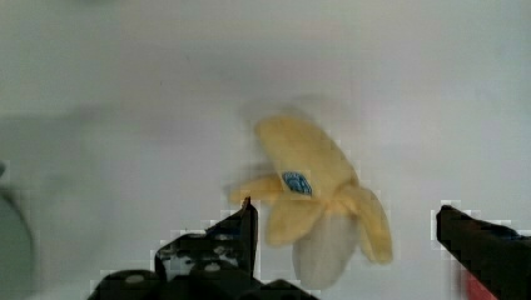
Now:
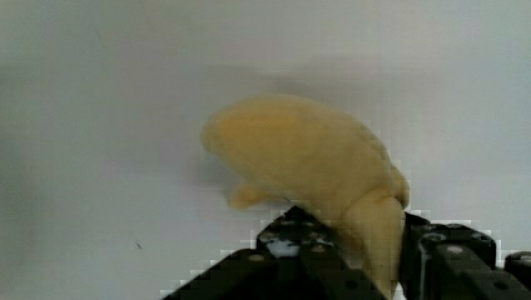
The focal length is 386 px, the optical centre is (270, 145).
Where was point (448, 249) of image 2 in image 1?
on the gripper
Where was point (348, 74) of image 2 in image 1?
[318, 85]
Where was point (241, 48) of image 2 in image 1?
[240, 68]
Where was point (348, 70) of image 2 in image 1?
[318, 82]
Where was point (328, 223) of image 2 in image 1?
moved
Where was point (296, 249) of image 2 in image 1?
on the gripper
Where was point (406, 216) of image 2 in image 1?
on the gripper
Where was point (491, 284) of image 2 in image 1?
on the gripper
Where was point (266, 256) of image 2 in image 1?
on the gripper
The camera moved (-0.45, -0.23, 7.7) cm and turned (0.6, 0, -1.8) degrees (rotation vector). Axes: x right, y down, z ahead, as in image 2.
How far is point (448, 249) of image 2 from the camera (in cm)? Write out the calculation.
In image 1: it moves with the camera, so can't triangulate
Depth by eye ≈ 11.7 cm
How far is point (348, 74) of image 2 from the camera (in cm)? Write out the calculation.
In image 1: (318, 85)
Lens distortion: small
Without the rotation = (318, 85) rotated by (-0.6, 0, 1.8) degrees = (320, 91)
Shift in x = 320 − 348 = -28 px
Pixels from centre = 320 − 270 = 50 px
Depth = (focal length × move right − pixels from centre × move ahead) / shift = (386 × (-0.45) − 50 × 7.7) / (-28) = (-173.7 − 385) / (-28) = -558.7 / (-28) = 20.0 cm
